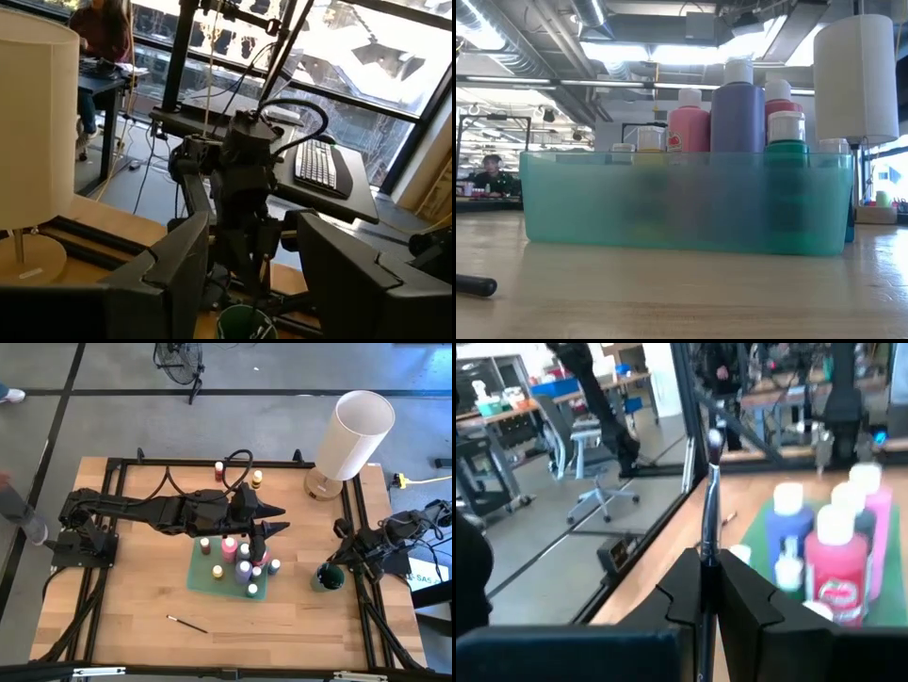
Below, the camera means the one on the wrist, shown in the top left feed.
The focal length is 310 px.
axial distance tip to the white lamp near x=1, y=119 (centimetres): 22.7
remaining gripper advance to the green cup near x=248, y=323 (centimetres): 23.8
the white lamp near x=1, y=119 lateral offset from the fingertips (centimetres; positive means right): -25.0
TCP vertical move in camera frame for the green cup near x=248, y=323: down
